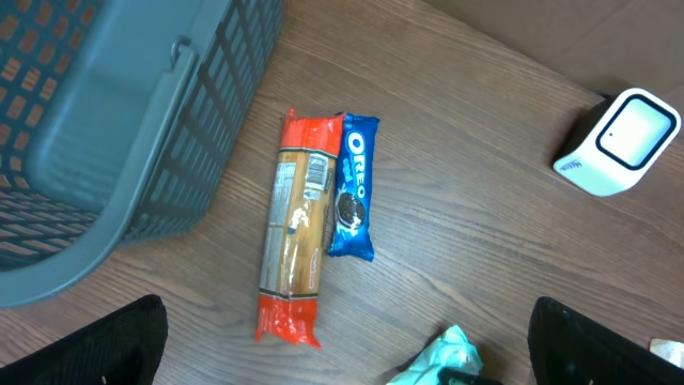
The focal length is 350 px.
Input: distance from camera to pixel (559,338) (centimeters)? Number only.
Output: 7.9
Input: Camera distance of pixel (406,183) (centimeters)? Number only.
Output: 49.3
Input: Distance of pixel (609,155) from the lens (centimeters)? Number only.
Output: 45.2
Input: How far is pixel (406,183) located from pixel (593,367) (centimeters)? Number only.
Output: 42.9
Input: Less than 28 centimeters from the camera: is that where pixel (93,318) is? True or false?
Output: False.
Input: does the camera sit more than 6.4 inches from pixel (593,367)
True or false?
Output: False.
